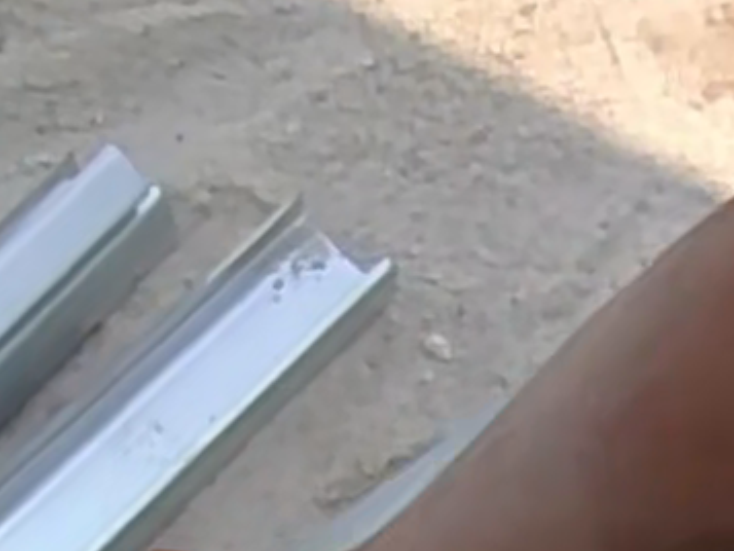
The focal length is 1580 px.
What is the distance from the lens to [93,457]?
80.8cm

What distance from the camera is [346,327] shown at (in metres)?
0.833

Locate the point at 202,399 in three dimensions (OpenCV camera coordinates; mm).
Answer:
(-88, 66, 838)

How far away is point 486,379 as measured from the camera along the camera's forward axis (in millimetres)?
875

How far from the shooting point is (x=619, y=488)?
1.501 feet

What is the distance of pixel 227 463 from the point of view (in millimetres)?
807

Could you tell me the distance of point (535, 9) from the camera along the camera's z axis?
1.027 metres

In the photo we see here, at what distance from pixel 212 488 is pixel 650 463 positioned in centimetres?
39.7

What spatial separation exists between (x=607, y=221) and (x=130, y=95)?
296mm

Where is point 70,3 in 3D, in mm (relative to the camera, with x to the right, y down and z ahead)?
(-192, -177, 1013)

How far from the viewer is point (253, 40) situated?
1.001 metres

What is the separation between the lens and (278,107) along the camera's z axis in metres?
0.970

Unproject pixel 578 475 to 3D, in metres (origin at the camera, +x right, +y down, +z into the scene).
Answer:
(0.061, 0.058, 0.463)

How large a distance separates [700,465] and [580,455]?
0.112ft

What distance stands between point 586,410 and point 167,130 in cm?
54.3

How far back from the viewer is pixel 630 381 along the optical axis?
0.444 metres

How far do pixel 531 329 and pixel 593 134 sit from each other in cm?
15.1
